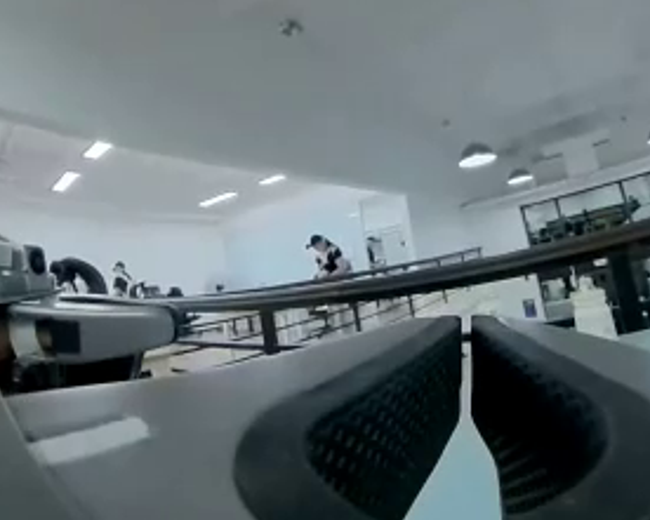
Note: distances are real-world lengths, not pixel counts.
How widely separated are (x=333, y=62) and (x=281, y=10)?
1.036m

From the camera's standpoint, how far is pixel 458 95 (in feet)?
14.912

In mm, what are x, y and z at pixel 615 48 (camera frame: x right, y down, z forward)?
(3962, -2797, 3166)

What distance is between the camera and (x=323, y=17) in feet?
10.150

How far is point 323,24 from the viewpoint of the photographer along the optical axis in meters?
3.198

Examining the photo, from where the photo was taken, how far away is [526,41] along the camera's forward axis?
3282mm

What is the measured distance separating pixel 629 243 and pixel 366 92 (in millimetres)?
4362

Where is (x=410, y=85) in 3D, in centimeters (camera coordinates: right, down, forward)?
(106.5, -232.2, 431.9)

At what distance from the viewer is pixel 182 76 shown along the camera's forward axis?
10.632ft

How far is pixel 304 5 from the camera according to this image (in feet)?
9.621

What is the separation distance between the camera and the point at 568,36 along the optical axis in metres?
3.091

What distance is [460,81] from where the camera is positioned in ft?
13.750

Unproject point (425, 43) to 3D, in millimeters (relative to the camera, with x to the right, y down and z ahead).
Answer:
(1029, -2456, 3448)

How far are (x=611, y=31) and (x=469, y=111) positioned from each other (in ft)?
8.298

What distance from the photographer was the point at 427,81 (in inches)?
165.40
